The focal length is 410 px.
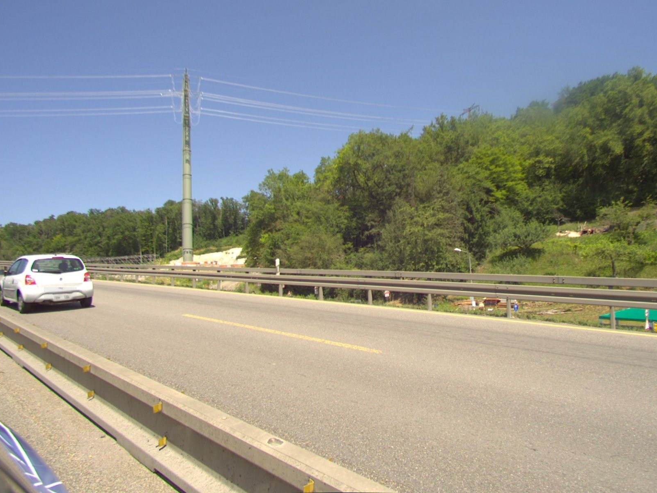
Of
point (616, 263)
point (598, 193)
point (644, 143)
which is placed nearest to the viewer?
point (616, 263)

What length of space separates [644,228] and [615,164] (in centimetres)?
1166

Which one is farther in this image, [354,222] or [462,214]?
[354,222]

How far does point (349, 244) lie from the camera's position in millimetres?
73815

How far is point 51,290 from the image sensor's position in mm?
9658

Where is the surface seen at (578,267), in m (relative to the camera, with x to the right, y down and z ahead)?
(28.01, 2.31, 44.79)

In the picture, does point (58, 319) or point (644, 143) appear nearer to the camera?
point (58, 319)

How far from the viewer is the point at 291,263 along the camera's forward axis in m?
65.6

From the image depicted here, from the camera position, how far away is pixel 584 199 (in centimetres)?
5654

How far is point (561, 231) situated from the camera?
55.0m

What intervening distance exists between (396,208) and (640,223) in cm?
2768

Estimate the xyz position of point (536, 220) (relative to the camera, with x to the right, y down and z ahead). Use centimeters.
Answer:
(3145, -378, 6060)

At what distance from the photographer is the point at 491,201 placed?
59692 mm

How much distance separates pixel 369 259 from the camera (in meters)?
52.1

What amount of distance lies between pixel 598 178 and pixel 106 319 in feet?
224

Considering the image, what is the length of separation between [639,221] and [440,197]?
2209 cm

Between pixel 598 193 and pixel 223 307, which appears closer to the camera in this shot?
pixel 223 307

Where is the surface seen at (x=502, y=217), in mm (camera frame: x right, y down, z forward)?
(24809, -4036, 57338)

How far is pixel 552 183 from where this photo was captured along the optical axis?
65.2 meters

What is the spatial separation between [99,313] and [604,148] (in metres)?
63.4

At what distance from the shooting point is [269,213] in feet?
248

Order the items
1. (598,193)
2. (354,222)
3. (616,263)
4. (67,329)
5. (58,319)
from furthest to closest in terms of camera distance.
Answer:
(354,222), (598,193), (616,263), (58,319), (67,329)

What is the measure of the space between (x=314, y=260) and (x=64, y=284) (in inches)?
1801
